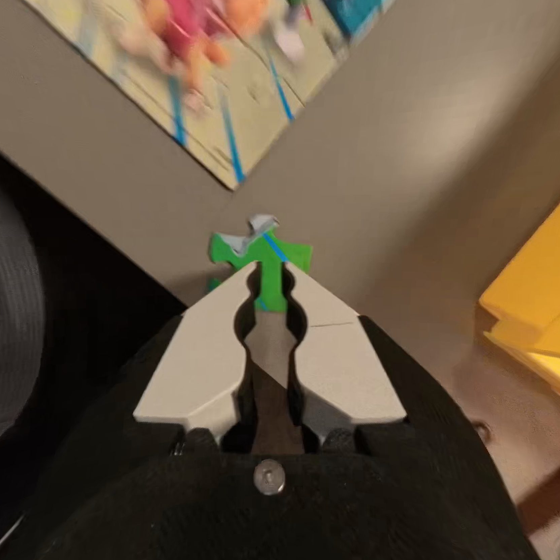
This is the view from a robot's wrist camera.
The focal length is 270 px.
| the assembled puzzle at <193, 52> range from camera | 5.5 in |
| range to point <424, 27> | 5.8 in |
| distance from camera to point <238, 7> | 5.4 in |
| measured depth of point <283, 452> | 8.0 in |
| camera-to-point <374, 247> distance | 6.7 in |
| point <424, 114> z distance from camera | 6.2 in |
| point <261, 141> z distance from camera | 6.0 in |
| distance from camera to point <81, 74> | 5.4 in |
